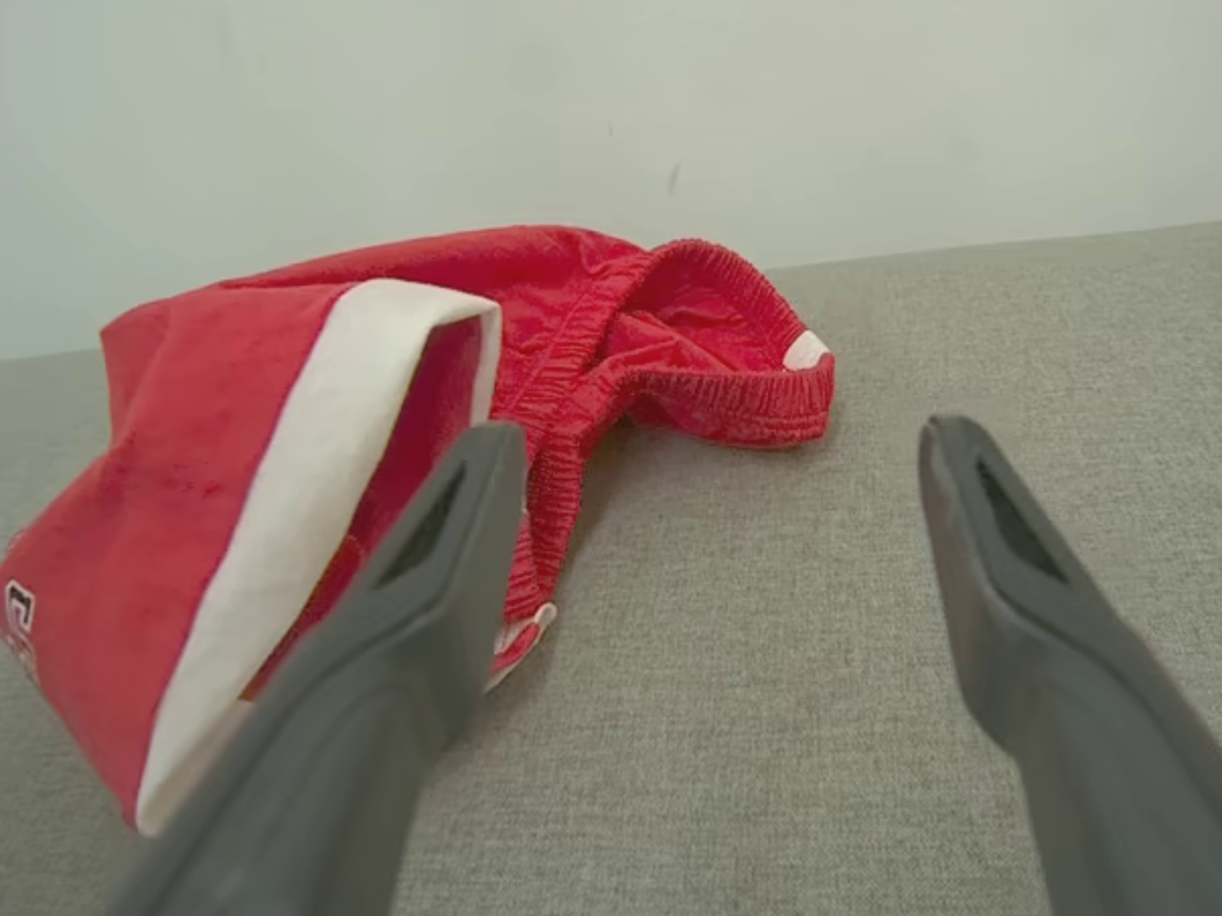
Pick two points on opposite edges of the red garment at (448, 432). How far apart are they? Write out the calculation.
Physical span ≈ 23.3 cm
Endpoints: (1, 635), (771, 286)
Apparent span = sqrt((771 - 1)^2 + (635 - 286)^2) = 845 px
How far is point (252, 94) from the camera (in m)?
0.641
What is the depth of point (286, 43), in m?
0.623
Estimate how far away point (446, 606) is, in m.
0.085
